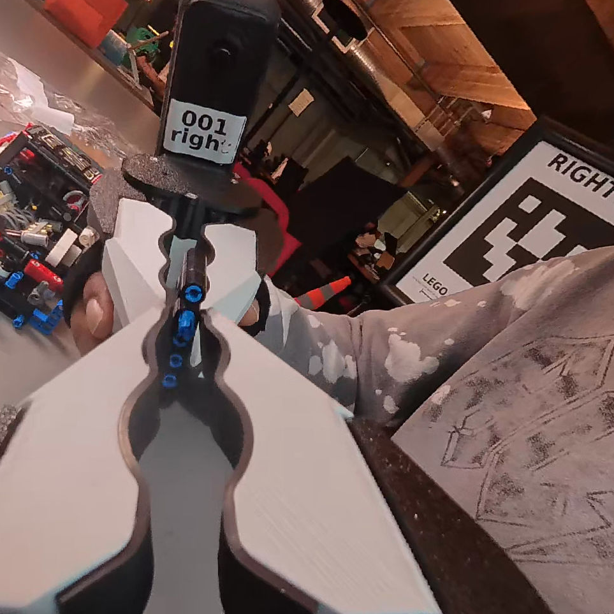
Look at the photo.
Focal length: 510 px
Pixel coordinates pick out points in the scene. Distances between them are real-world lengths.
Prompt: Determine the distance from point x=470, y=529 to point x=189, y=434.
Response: about 28.9 centimetres

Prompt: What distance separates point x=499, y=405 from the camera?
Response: about 35.8 centimetres

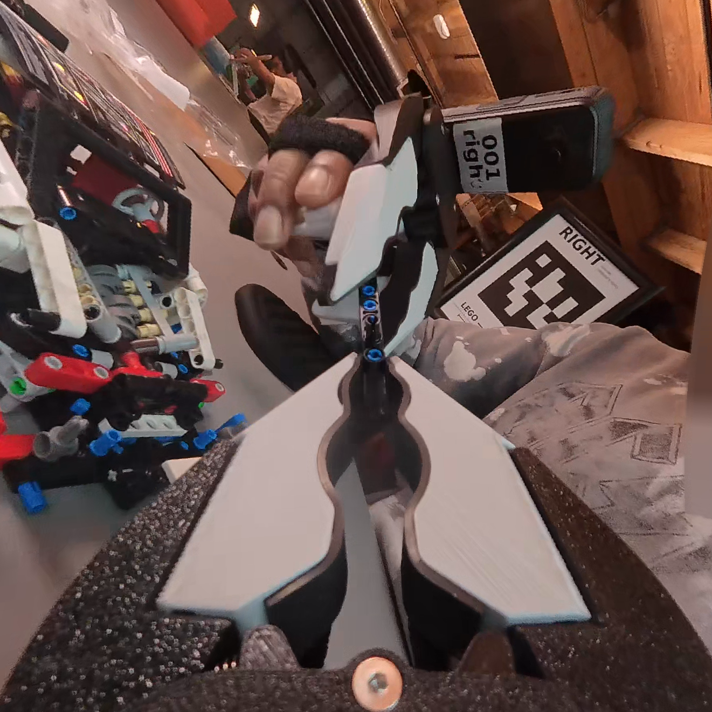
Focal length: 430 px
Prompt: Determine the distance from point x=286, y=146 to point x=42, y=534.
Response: about 19.8 centimetres

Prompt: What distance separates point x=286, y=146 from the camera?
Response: about 23.5 centimetres

